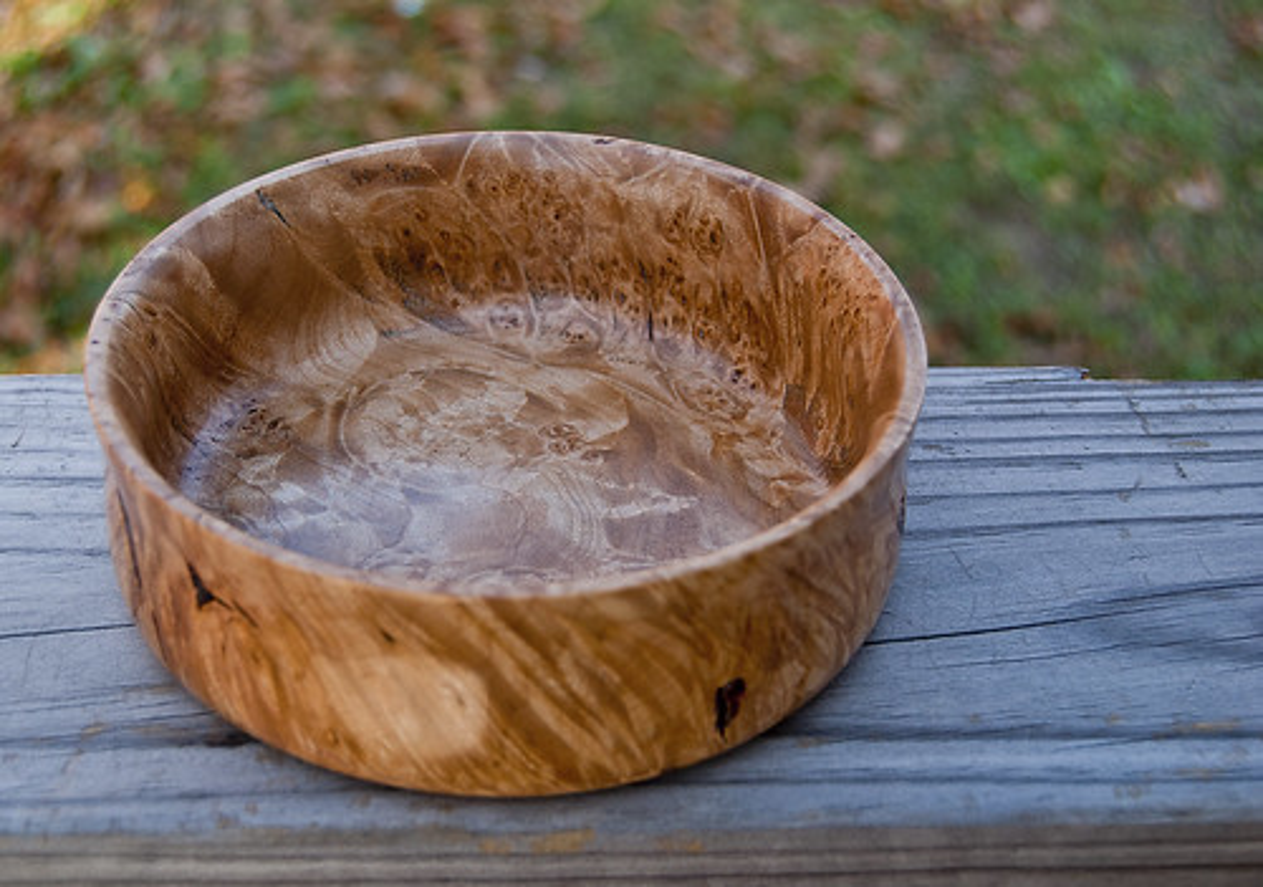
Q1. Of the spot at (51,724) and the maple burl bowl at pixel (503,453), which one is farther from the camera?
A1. the maple burl bowl at pixel (503,453)

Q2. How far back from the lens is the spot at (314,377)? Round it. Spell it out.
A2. eighteen inches

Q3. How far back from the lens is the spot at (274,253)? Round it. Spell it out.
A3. eighteen inches

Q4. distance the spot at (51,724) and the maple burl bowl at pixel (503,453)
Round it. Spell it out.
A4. five inches

